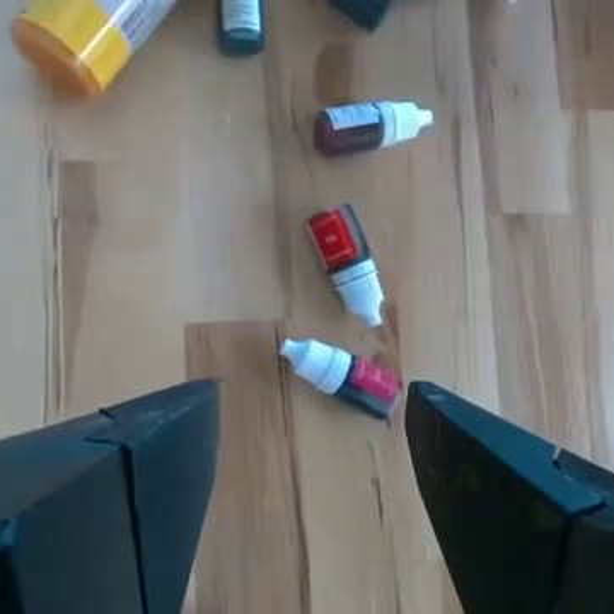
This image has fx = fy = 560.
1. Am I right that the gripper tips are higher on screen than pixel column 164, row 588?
Yes.
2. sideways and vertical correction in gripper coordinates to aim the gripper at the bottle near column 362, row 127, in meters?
The gripper should go 0.027 m right and 0.046 m up.
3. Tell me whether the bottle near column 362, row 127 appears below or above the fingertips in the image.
In the image, the bottle near column 362, row 127 is above the fingertips.
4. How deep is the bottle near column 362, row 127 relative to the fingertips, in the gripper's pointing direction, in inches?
5.2 in from the fingertips.
